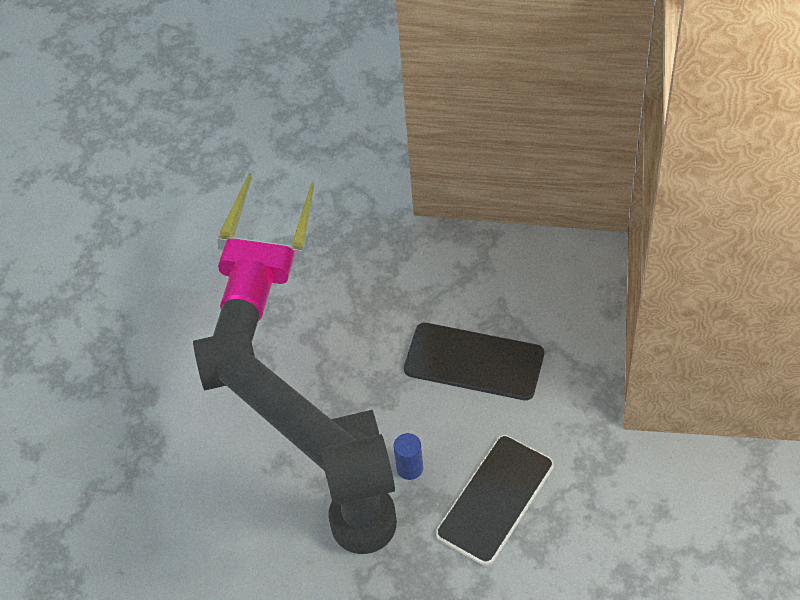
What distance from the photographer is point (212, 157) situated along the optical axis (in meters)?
1.914

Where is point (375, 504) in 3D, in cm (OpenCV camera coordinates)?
(-2.6, 21.7, 153.3)

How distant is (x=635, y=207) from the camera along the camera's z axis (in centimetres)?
174.5

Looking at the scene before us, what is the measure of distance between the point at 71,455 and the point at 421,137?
0.552 meters

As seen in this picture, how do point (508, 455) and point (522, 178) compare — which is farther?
point (522, 178)

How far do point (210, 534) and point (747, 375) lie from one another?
0.611 metres

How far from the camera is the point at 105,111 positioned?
6.468 ft

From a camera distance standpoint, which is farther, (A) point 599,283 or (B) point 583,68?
(A) point 599,283

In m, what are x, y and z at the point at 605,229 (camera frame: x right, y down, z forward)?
(0.257, -0.088, 1.803)

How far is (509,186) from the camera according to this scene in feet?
5.773

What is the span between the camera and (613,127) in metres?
1.644

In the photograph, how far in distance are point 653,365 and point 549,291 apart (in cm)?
26.1

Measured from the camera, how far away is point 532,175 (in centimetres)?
173.6

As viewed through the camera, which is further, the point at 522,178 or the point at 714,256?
the point at 522,178

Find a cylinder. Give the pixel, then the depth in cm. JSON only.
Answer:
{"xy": [408, 456], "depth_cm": 158.3}

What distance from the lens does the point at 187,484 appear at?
5.384 feet

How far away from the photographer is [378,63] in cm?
199.2

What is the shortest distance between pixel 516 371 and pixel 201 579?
433mm
